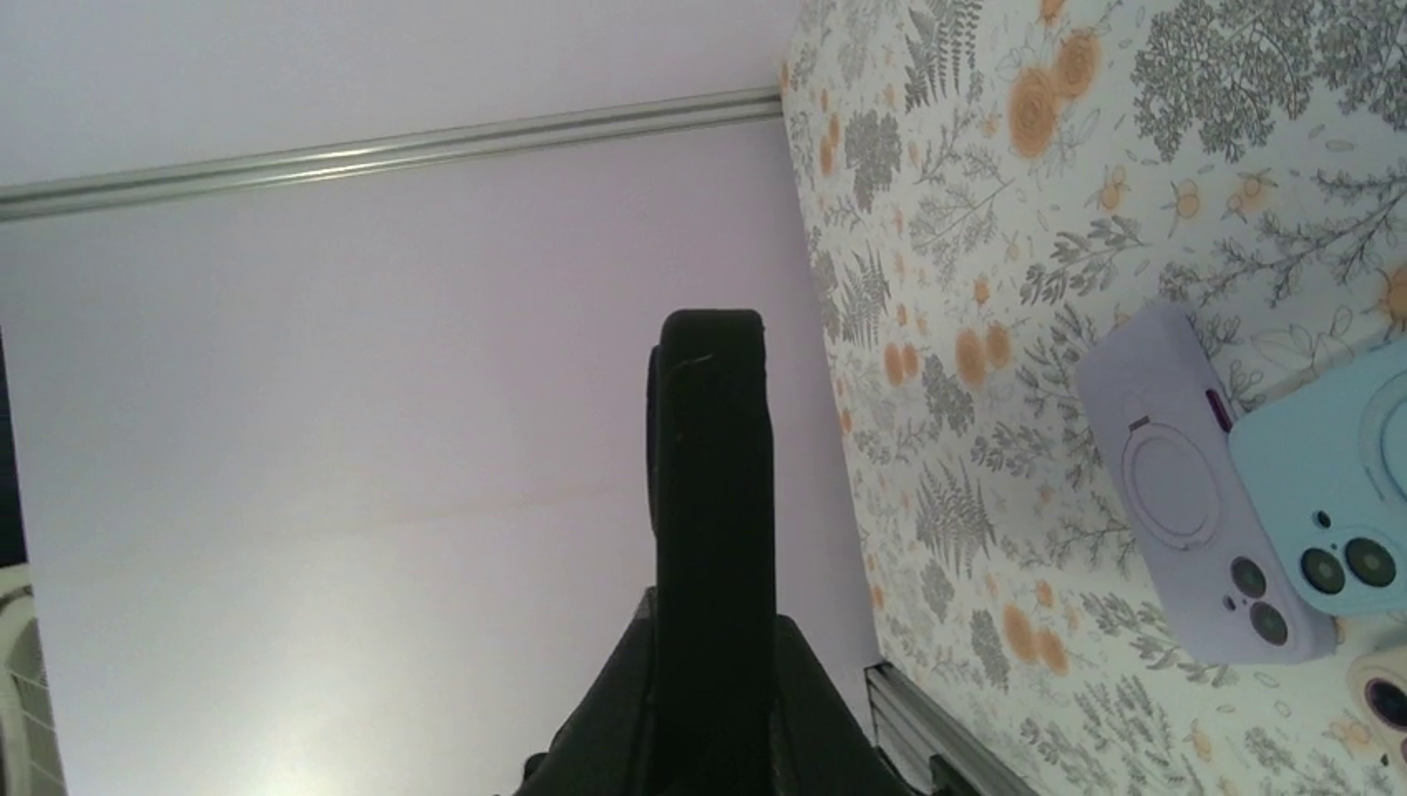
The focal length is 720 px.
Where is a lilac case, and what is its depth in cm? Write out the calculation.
Pixel: (1243, 621)
Endpoints: (1113, 331), (1269, 663)
Apparent span = √((1269 − 1113)² + (663 − 331)²) = 367 px
Real span ≈ 15.0 cm
Depth = focal length × real span ÷ apparent span = 720 × 15.0 ÷ 367 = 29.4 cm
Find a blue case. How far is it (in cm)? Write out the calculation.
Pixel: (1316, 443)
Endpoints: (1319, 380), (1319, 607)
Apparent span = 607 − 380 = 227 px
Real span ≈ 8.2 cm
Depth = focal length × real span ÷ apparent span = 720 × 8.2 ÷ 227 = 26.0 cm
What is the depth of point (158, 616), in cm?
81.2
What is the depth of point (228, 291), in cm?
83.6
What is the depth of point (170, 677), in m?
0.812
